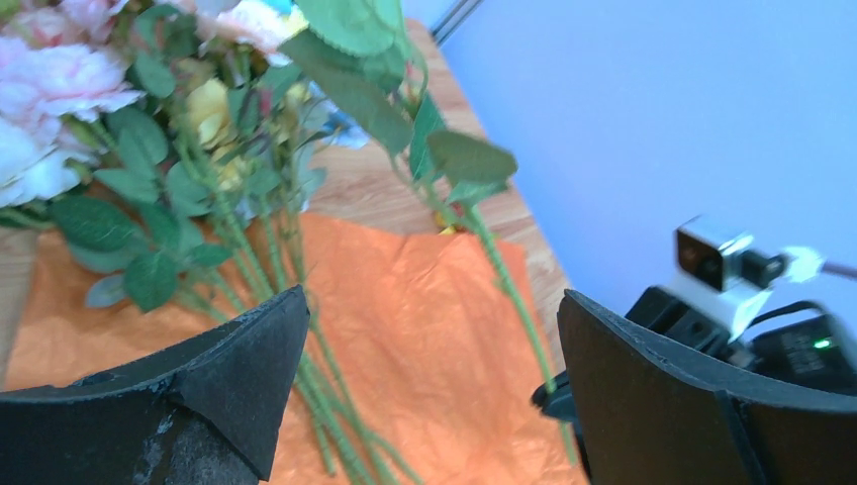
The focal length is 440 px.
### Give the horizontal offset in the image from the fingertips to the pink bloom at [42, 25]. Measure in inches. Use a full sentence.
Relative to the jaws, the side-to-side position of the pink bloom at [42, 25] is 10.9 inches to the left.

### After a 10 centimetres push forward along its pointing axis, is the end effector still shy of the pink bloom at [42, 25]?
yep

